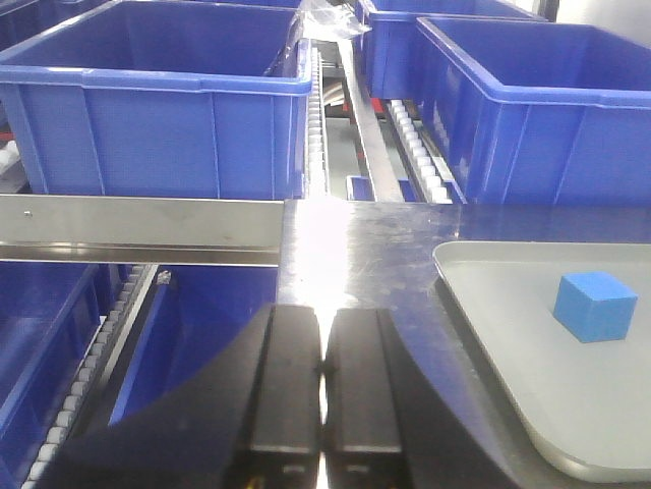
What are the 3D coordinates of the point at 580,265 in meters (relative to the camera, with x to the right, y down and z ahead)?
(0.239, 0.039, 0.461)

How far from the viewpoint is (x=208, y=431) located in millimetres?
71

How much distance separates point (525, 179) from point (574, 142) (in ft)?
0.218

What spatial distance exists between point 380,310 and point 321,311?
0.875 ft

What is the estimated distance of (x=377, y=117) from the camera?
3.360ft

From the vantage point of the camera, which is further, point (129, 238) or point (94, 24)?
point (94, 24)

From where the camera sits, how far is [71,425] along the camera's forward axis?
98.5cm

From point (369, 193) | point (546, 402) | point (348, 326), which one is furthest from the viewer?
point (369, 193)

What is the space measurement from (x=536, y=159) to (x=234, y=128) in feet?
1.158

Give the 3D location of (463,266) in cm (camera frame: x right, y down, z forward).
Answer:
(13.2, 3.9, 45.1)

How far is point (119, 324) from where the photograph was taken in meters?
1.238

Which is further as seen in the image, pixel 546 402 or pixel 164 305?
pixel 164 305

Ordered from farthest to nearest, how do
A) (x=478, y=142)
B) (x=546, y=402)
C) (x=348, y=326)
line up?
(x=478, y=142), (x=546, y=402), (x=348, y=326)

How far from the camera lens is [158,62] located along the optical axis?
959 millimetres

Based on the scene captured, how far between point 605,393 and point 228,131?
1.385ft

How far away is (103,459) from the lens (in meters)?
0.062

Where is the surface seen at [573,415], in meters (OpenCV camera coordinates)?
(0.150, 0.112, 0.297)

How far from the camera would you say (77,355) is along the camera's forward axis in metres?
1.075

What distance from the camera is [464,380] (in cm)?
31.9

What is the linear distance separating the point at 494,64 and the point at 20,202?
2.563 feet

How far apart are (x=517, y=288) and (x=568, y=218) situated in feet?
0.663

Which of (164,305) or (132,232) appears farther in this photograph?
(164,305)

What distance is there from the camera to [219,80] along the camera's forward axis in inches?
20.26
